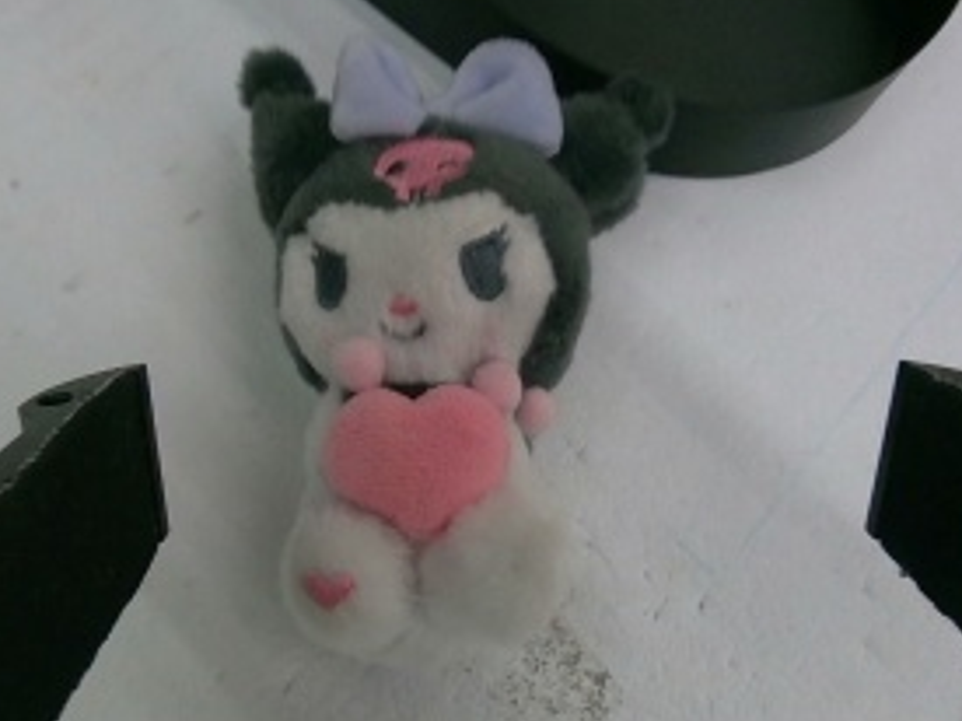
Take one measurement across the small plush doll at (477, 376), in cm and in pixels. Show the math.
Actual span ≈ 10.6 cm
Opposite edges: (454, 81), (499, 643)
Apparent span = √((499 − 454)² + (643 − 81)²) = 564 px
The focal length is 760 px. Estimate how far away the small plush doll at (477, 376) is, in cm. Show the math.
Depth = focal length × actual span ÷ apparent span = 760 × 10.6 ÷ 564 = 14.3 cm
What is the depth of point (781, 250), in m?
0.201
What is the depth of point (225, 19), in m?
0.209
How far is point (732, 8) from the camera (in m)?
0.226
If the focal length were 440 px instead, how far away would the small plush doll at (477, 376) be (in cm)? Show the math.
Depth = focal length × actual span ÷ apparent span = 440 × 10.6 ÷ 564 = 8.3 cm
